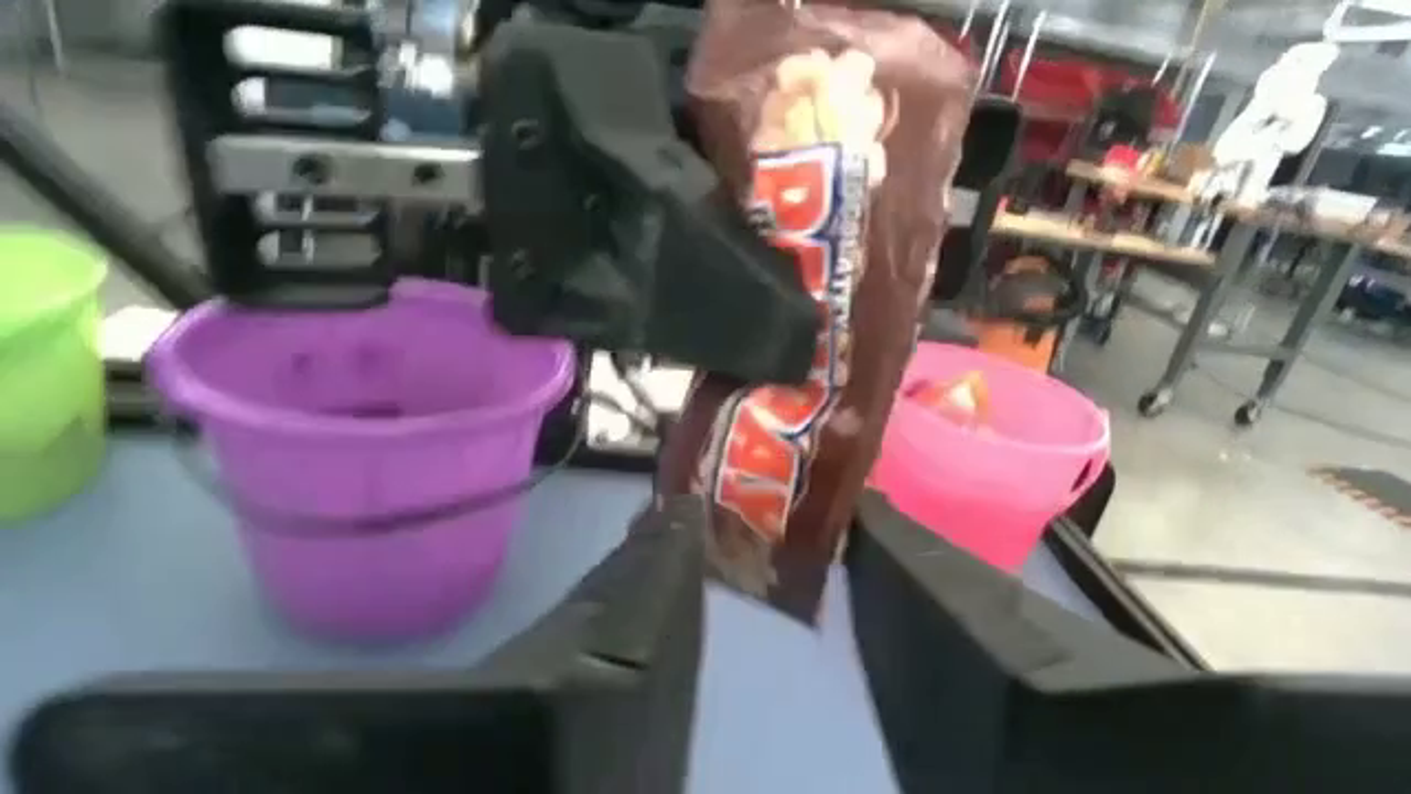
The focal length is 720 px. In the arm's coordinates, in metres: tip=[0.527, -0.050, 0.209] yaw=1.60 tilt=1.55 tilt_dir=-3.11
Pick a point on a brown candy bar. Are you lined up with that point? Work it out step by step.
Brown candy bar: at (830, 84)
Where the gripper would land if it went straight down: (778, 521)
Gap right in the image ≈ -0.004 m
Gap up in the image ≈ 0.013 m
Image right, in the arm's axes = (cos(yaw), sin(yaw)) = (cos(1.60), sin(1.60)) = (-0.029, 1.000)
Image up, in the arm's axes = (-sin(yaw), cos(yaw)) = (-1.000, -0.029)
Move = gap right * image right + gap up * image up = -0.004 * (-0.029, 1.000) + 0.013 * (-1.000, -0.029) = (-0.013, -0.004) m
Goal = tip + move = (0.527, -0.050) + (-0.013, -0.004) = (0.514, -0.054) m
Length of the move = sqrt((-0.013)^2 + (-0.004)^2) = 0.014 m
Lined up (within 0.02 m)? 0.014 < 0.02, so yes
